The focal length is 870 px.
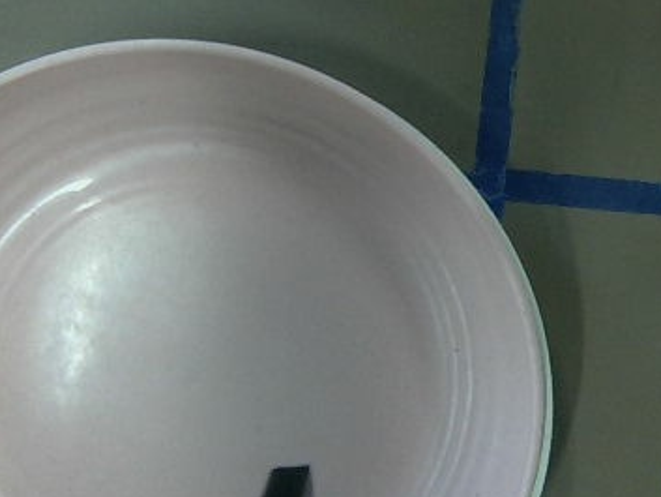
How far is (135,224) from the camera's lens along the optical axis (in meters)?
0.275

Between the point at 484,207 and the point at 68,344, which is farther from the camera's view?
the point at 68,344

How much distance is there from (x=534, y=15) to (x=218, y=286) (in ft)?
0.423

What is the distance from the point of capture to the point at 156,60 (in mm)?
245

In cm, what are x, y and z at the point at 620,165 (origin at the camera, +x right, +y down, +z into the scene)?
(9.1, -2.6, 26.2)

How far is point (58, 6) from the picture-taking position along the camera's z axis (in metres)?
0.273

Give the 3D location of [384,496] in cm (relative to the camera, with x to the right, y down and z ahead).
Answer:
(1.8, 7.8, 28.1)

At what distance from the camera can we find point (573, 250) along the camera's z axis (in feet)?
0.880

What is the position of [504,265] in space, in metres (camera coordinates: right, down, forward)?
(0.050, 0.005, 0.246)

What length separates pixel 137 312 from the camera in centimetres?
28.1

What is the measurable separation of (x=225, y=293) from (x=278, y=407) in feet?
0.132

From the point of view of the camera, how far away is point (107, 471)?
0.291 metres

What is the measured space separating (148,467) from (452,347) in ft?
0.344

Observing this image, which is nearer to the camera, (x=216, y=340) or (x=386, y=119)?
(x=386, y=119)

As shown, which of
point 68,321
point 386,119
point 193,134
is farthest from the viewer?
point 68,321

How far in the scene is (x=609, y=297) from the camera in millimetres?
270

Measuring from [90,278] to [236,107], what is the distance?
0.240 ft

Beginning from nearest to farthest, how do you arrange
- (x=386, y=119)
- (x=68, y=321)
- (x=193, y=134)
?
(x=386, y=119) → (x=193, y=134) → (x=68, y=321)

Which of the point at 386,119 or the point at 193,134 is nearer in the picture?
the point at 386,119

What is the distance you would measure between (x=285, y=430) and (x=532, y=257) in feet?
0.314

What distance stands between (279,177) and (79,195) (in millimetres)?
61

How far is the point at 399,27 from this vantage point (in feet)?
0.861

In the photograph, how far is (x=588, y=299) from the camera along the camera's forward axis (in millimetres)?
270
